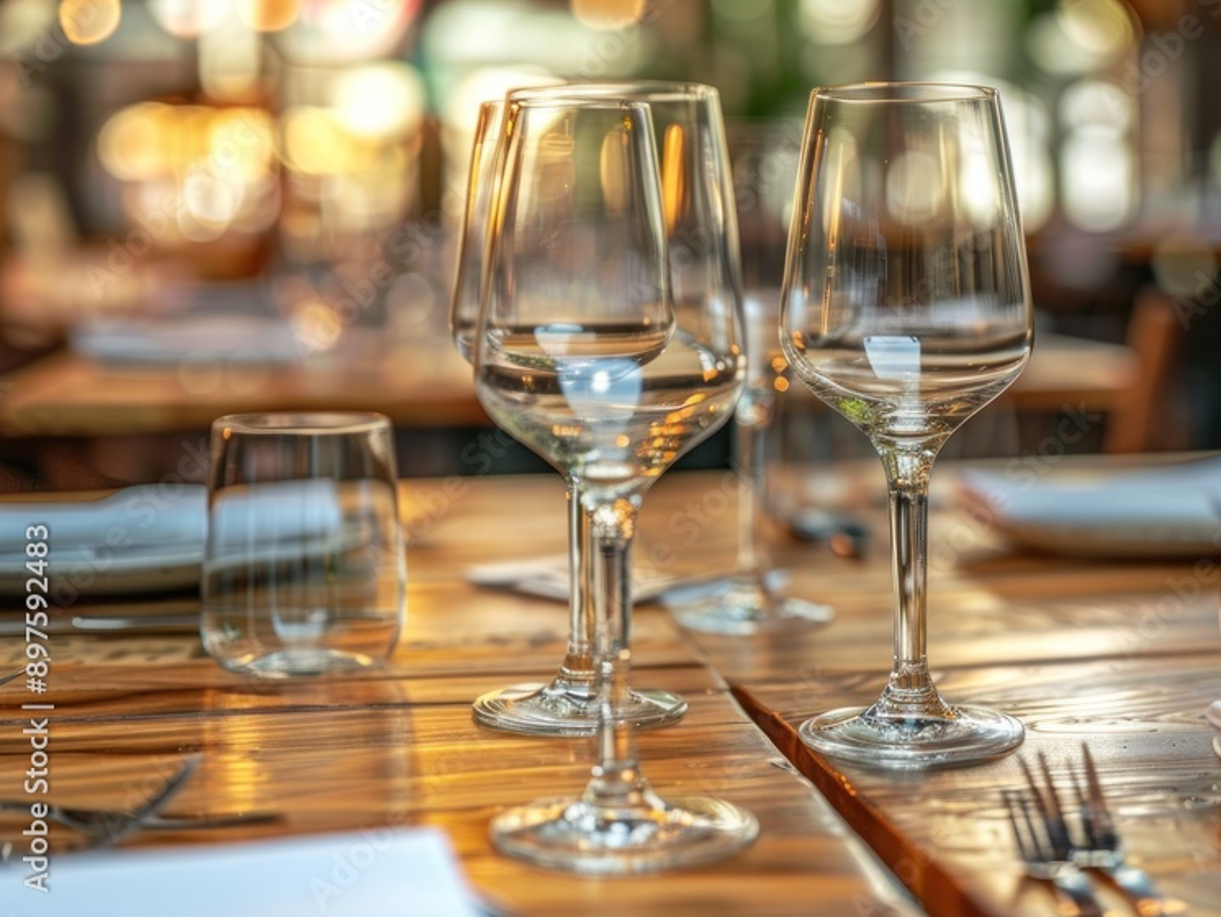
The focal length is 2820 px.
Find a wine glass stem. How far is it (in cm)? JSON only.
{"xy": [614, 655], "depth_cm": 77.8}
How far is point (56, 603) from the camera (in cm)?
110.2
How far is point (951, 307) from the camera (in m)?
0.866
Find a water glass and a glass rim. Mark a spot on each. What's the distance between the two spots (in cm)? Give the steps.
Water glass: pixel (303, 544), depth ~ 99.3 cm
Glass rim: pixel (616, 90), depth ~ 83.6 cm
Difference in the image plane ~ 18.5 cm
Depth difference = 99.3 - 83.6 = 15.7 cm
Distance = sqrt(difference in the image plane**2 + depth difference**2) = sqrt(18.5**2 + 15.7**2) = 24.3 cm
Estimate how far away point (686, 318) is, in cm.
80.8
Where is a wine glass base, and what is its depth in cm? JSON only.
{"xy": [621, 834], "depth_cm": 77.0}
